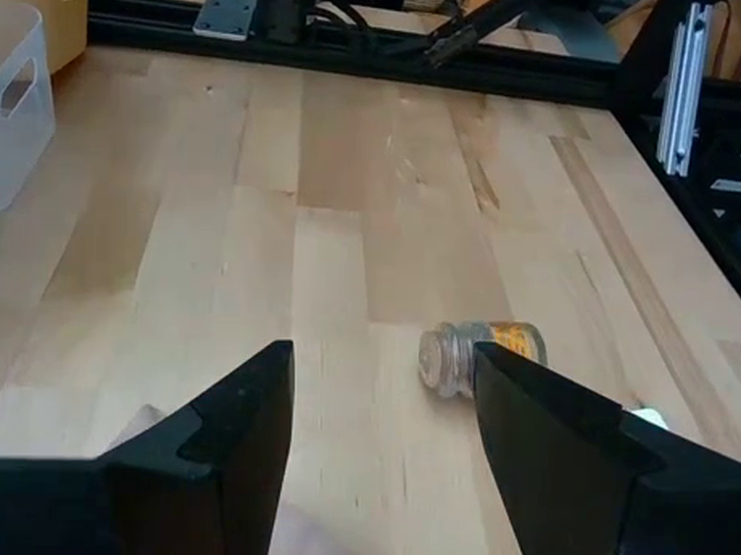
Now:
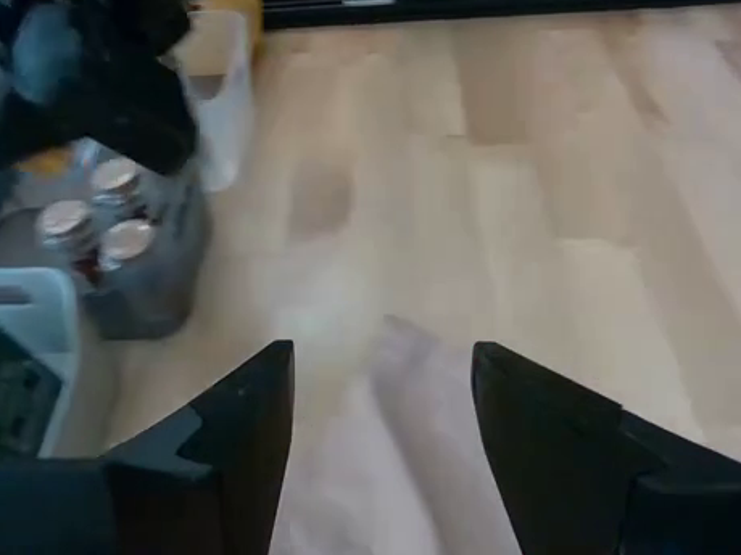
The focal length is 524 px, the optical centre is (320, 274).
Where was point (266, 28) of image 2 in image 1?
[95, 40]
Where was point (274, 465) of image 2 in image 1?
on the gripper
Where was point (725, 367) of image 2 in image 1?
hidden
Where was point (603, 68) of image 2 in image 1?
[447, 144]
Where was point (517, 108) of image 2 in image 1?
[356, 172]
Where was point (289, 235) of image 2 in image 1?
[51, 287]
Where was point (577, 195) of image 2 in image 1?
[402, 275]
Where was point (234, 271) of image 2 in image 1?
out of view
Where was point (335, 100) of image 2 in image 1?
[157, 132]
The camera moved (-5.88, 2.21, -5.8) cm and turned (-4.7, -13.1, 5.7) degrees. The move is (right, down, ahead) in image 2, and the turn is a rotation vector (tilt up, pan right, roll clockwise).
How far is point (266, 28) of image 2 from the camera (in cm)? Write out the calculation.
In image 1: (95, 40)
Lens distortion: small
With the camera's turn undone = (95, 40) rotated by (4.7, 13.1, -5.7) degrees = (198, 23)
Shift in x = 198 − 266 = -68 px
Pixels from centre = 198 − 320 = -122 px
Depth = (focal length × move right − pixels from centre × move ahead) ÷ shift = (524 × (-5.88) − (-122) × (-5.8)) ÷ (-68) = (-3081.12 − 707.6) ÷ (-68) = -3788.72 ÷ (-68) = 55.7 cm
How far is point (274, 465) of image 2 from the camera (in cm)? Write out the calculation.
In image 1: it moves with the camera, so can't triangulate
Depth by eye ≈ 8.6 cm
